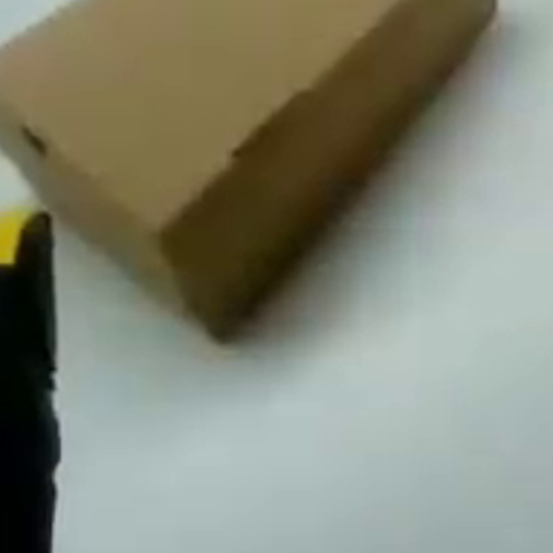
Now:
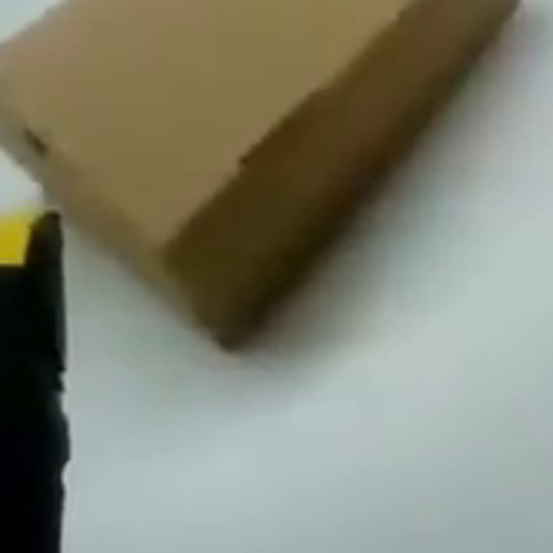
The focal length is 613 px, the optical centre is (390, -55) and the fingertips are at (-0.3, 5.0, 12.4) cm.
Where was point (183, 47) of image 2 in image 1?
[173, 52]
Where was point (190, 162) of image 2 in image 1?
[183, 157]
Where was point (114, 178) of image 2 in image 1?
[109, 173]
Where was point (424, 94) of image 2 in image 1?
[399, 104]
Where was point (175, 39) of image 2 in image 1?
[165, 45]
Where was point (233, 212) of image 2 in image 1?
[222, 207]
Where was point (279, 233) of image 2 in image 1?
[261, 236]
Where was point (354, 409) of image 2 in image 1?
[341, 401]
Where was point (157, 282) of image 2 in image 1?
[150, 274]
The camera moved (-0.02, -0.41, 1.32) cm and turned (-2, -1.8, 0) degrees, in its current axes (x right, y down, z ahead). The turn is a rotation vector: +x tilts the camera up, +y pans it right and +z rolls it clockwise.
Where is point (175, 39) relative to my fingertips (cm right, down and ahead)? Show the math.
Match in image 1: (165, 45)
Lens distortion: too large to triangulate
Estimated depth ~ 24.9 cm
Right of the camera ~ -9.2 cm
Down from the camera ~ 4.0 cm
From the fingertips = (right, down, depth) - fingertips = (-9.2, 4.0, 24.9) - (-0.3, 5.0, 12.4) = (-8.9, -1.0, 12.5) cm
Between the fingers? no
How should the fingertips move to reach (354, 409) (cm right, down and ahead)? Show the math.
Match in image 1: (341, 401)
Lens distortion: too large to triangulate
Estimated depth ~ 18.3 cm
Right of the camera ~ -1.4 cm
Down from the camera ~ 17.6 cm
From the fingertips = (right, down, depth) - fingertips = (-1.4, 17.6, 18.3) - (-0.3, 5.0, 12.4) = (-1.1, 12.6, 5.9) cm
Between the fingers? no
